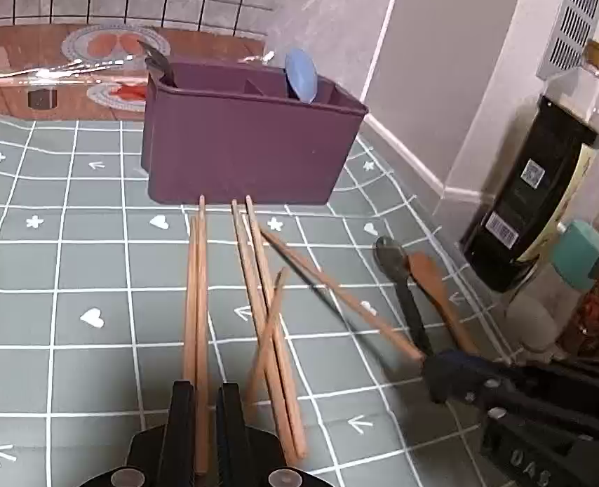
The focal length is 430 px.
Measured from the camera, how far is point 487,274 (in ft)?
1.36

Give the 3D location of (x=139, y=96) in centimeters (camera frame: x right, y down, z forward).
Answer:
(-17.0, -16.7, 43.7)

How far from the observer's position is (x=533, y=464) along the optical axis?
0.12 m

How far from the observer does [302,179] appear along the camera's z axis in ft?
1.30

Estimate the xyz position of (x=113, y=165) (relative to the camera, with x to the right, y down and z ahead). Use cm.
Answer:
(-17.4, -7.7, 38.2)

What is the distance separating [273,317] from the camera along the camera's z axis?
28.4 cm

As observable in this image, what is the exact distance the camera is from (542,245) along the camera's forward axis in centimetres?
38.6

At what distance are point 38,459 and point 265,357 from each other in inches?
5.70

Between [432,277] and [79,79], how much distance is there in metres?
0.41

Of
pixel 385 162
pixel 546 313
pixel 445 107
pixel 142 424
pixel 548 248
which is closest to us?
pixel 142 424

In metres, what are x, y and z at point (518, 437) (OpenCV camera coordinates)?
(0.083, 0.065, 0.130)

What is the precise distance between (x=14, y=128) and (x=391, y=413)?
438mm

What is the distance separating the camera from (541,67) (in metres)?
0.37

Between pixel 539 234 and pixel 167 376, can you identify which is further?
pixel 539 234

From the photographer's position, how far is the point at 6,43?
346 millimetres

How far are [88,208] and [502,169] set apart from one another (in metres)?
0.42

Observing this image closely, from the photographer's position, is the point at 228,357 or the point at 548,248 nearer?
the point at 228,357

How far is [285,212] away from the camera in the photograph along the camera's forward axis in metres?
0.39

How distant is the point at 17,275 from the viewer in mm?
242

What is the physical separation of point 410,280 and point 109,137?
0.33m

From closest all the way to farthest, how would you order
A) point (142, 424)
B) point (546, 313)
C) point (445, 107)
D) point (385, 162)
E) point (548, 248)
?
point (142, 424) → point (546, 313) → point (548, 248) → point (445, 107) → point (385, 162)

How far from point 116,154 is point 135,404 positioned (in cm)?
28.0

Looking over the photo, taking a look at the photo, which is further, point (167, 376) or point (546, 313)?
point (546, 313)
